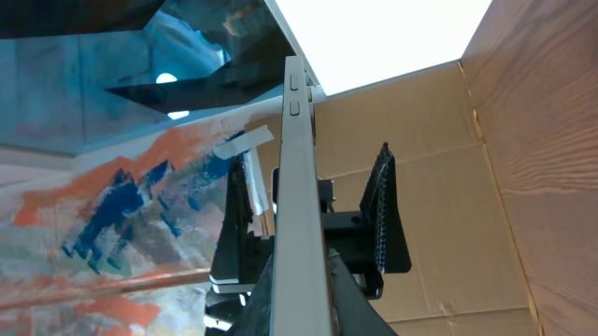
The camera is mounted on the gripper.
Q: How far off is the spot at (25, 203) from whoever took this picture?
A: around 1.049 meters
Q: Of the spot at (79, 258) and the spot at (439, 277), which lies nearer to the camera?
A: the spot at (439, 277)
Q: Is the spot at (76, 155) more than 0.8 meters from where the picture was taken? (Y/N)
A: Y
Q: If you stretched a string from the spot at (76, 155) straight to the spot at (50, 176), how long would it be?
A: around 0.113 meters
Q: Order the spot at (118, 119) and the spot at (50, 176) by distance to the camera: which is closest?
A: the spot at (118, 119)
